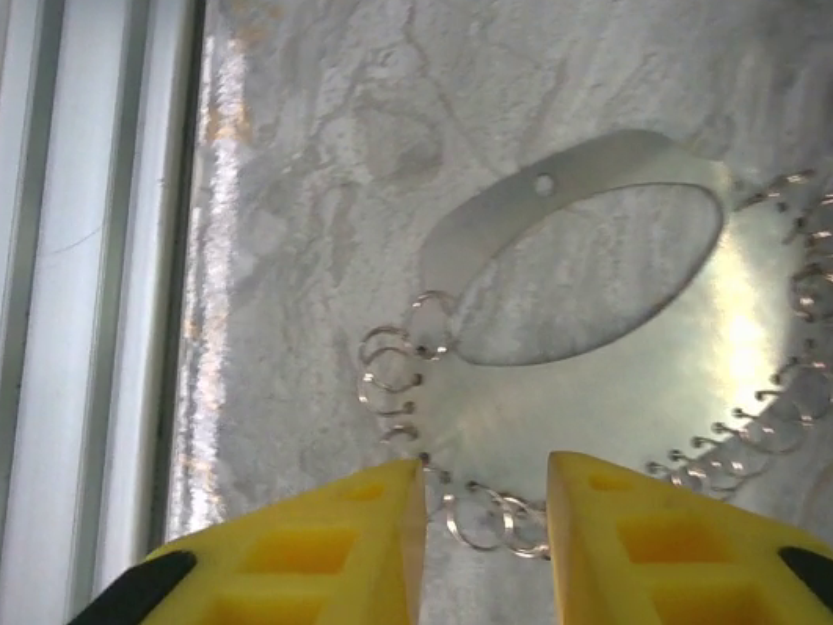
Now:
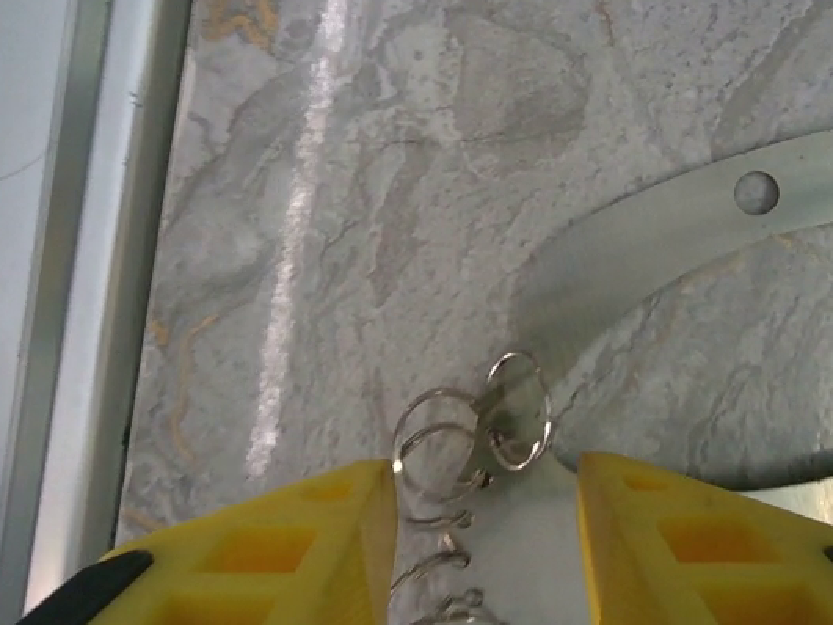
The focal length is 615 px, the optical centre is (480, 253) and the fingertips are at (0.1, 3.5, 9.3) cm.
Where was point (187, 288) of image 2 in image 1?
[208, 297]
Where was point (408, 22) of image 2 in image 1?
[332, 118]
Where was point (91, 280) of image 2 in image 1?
[140, 303]
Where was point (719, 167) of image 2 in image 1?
[523, 174]
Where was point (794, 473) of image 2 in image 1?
[602, 344]
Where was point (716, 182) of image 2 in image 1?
[523, 183]
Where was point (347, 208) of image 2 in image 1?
[308, 229]
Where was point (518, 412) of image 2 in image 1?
[433, 335]
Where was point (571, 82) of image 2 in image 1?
[432, 139]
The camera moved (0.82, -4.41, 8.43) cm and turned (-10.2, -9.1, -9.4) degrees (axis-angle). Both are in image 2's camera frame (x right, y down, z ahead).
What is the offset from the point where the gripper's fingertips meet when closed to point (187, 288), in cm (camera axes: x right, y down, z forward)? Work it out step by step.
Same point in image 1: (208, 297)
Lens distortion: small
With the camera's turn undone = (208, 297) rotated by (10.2, 9.1, 9.4) degrees = (321, 153)
Parallax in y = 153 - 288 = -135 px
Pixels from centre = 153 - 253 = -100 px
Depth = (focal length * move down - pixels from centre * move ahead) / parallax = (615 * (-4.41) - (-100) * 8.43) / (-135) = (-2712.15 - (-843)) / (-135) = -1869.15 / (-135) = 13.8 cm
Right of the camera = (x - centre x) * depth / focal length = (187 - 480) * 13.8 / 615 = -6.6 cm
Down from the camera = (y - centre y) * depth / focal length = (288 - 253) * 13.8 / 615 = 0.8 cm
From the fingertips = (right, down, depth) - fingertips = (-6.6, 0.8, 13.8) - (0.1, 3.5, 9.3) = (-6.7, -2.7, 4.5) cm
Is that point where the fingertips would close? no
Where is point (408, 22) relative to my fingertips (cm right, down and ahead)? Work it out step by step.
Same point in image 1: (332, 118)
Lens distortion: small
With the camera's turn undone = (332, 118) rotated by (10.2, 9.1, 9.4) degrees = (460, -14)
Parallax in x = 460 - 408 = 52 px
Pixels from centre = 460 - 480 = -20 px
Depth = (focal length * move right - pixels from centre * move ahead) / parallax = (615 * 0.82 - (-20) * 8.43) / 52 = (504.3 - (-168.6)) / 52 = 672.9 / 52 = 12.9 cm
Right of the camera = (x - centre x) * depth / focal length = (408 - 480) * 12.9 / 615 = -1.5 cm
Down from the camera = (y - centre y) * depth / focal length = (22 - 253) * 12.9 / 615 = -4.8 cm
From the fingertips = (right, down, depth) - fingertips = (-1.5, -4.8, 12.9) - (0.1, 3.5, 9.3) = (-1.6, -8.3, 3.6) cm
Is that point where the fingertips would close? no
